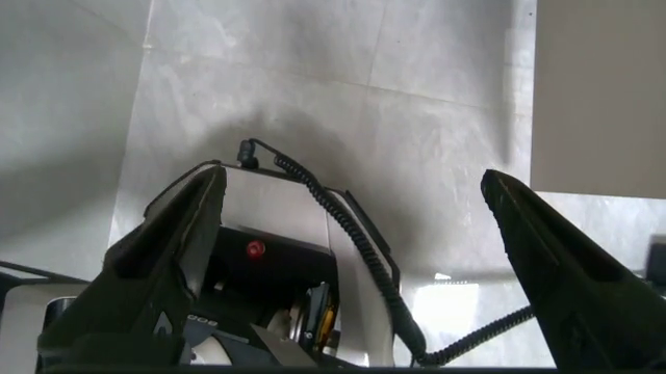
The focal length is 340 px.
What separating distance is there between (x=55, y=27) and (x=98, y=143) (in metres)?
0.252

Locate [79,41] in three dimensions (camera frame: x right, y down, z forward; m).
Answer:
(-0.515, -0.301, 0.696)

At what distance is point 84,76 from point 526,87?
3.093 feet

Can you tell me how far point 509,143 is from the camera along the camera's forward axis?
72.6 centimetres

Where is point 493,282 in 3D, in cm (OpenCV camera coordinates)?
(35.7, 20.8, 73.9)

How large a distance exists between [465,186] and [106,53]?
0.848 metres

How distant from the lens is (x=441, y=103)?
0.750 metres

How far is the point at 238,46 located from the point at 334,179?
40.4 centimetres

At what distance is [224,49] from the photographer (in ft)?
2.745

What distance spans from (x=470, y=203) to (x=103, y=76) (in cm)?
86.5

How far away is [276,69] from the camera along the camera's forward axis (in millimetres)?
815

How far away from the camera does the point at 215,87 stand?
0.844 m

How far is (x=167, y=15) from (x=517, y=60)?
33.22 inches

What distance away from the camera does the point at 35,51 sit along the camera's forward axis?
0.631m

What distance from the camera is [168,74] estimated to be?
2.835 feet

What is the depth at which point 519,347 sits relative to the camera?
72.3cm

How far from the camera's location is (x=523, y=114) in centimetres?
72.2

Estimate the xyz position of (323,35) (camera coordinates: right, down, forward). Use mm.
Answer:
(-17, -355, 796)
